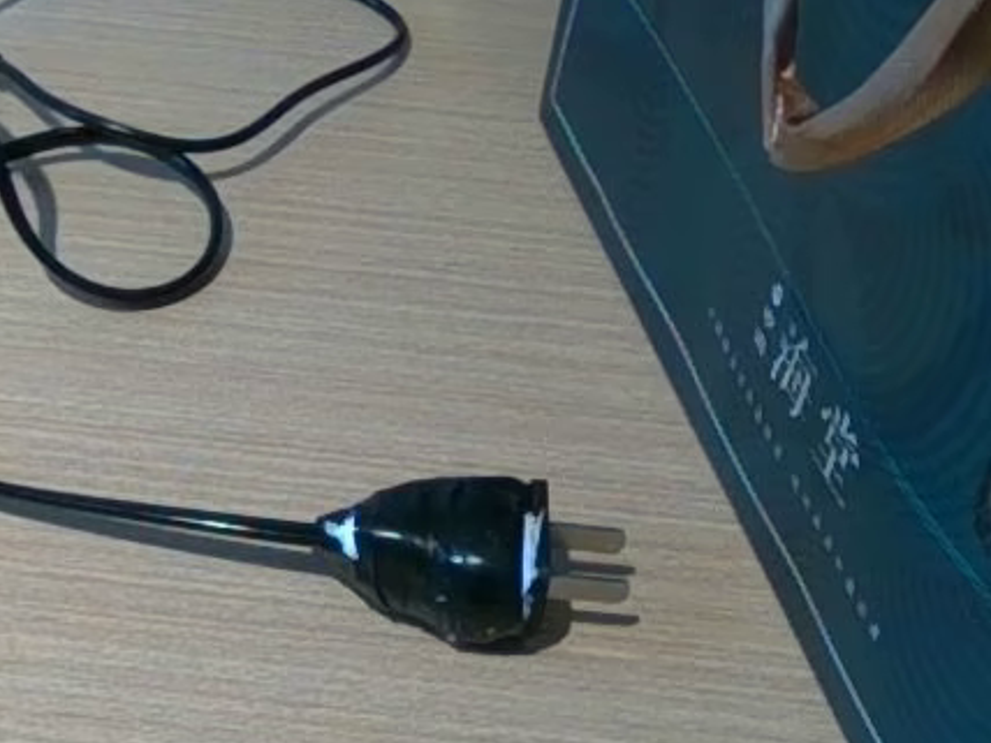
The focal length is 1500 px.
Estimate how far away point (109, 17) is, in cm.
45.8
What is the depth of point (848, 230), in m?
0.272
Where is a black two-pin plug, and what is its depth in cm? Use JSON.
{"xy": [445, 549], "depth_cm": 28.9}
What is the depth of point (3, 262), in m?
0.374
